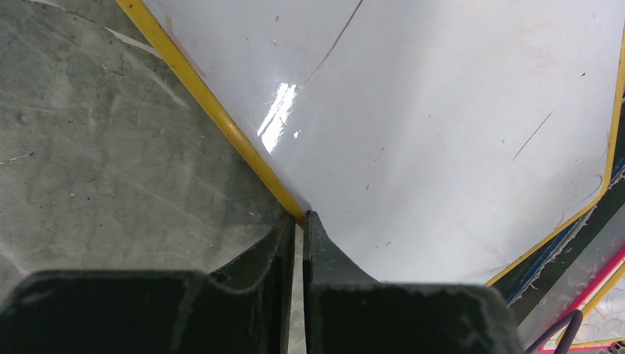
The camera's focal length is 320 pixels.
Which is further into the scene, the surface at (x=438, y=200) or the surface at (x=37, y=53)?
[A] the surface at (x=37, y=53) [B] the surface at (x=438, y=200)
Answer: B
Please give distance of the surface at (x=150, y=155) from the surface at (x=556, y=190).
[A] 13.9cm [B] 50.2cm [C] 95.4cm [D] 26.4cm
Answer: D
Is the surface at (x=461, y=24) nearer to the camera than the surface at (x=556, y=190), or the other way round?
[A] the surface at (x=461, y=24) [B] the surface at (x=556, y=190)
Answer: A
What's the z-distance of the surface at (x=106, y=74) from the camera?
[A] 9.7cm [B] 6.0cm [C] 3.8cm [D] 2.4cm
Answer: A
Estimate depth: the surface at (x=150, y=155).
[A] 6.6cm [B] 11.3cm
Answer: B
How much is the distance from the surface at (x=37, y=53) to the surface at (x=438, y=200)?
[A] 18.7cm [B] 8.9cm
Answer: A
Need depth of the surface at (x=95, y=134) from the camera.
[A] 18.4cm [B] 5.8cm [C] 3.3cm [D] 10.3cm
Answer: D
